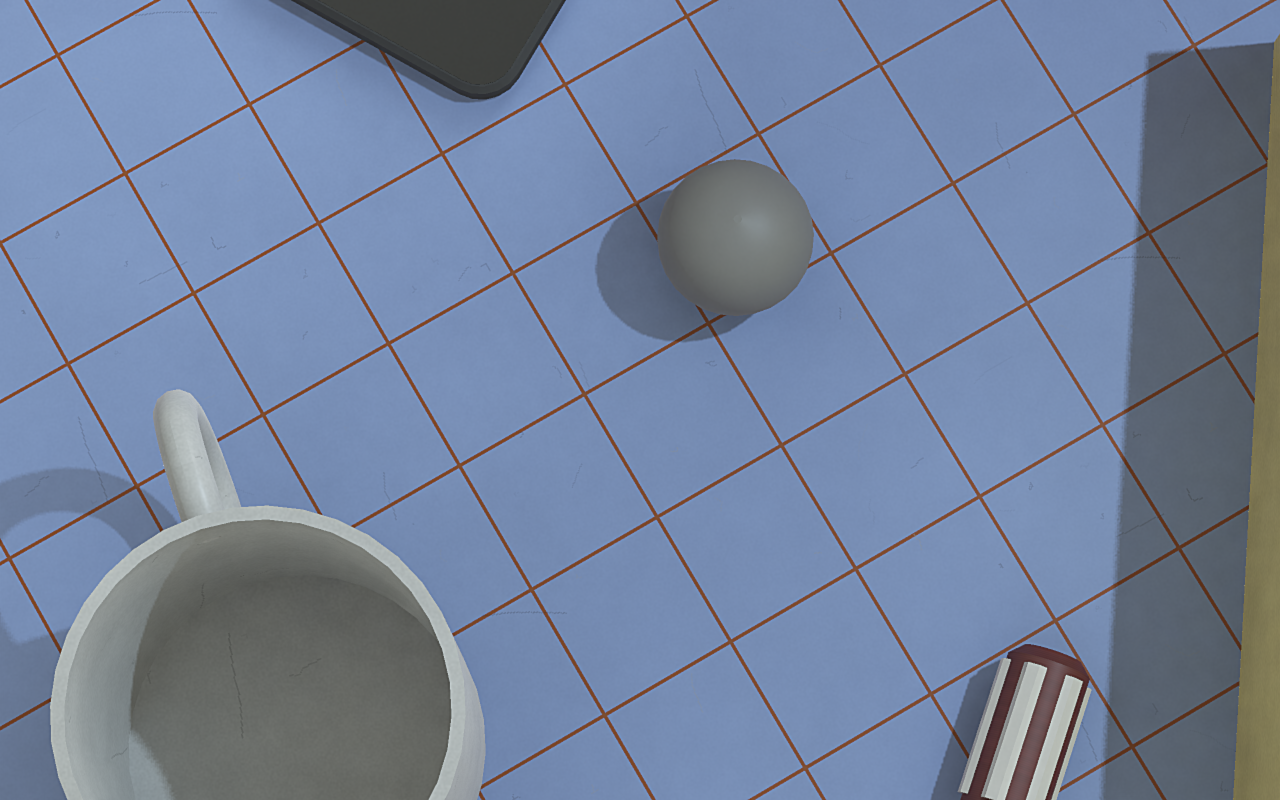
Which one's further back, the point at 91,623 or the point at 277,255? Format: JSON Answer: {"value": "point at 277,255"}
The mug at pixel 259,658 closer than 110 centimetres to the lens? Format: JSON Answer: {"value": true}
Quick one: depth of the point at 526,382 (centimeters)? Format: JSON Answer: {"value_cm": 81.0}
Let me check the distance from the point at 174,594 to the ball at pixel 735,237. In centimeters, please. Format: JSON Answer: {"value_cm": 15.5}
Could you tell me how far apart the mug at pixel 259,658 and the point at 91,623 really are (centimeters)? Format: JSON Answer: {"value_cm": 9.2}
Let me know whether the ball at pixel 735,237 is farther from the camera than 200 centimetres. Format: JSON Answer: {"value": false}
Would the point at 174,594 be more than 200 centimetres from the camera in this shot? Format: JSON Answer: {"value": false}
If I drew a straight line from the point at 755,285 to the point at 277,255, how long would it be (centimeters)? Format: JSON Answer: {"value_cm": 12.2}
